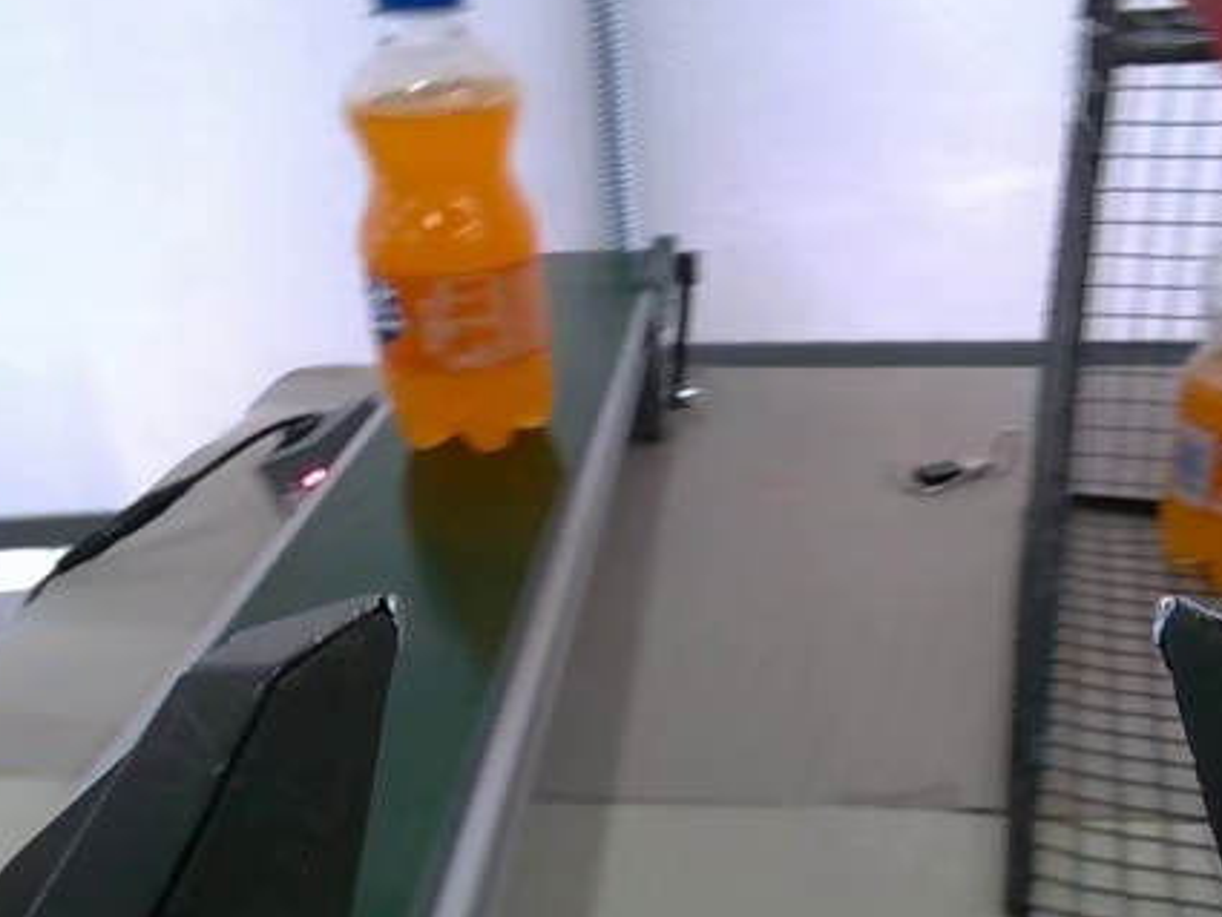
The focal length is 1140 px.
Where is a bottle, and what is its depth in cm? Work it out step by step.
Location: (447, 205)
Edge pixels: (412, 5), (480, 448)
Apparent size = sqrt((480 - 412)**2 + (448 - 5)**2) = 448 px
Real size ~ 14.8 cm
Distance = focal length * real size / apparent size = 1140 * 14.8 / 448 = 37.7 cm
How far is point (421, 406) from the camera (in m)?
0.41
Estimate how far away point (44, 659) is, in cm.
46.2
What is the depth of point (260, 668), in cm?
7.9
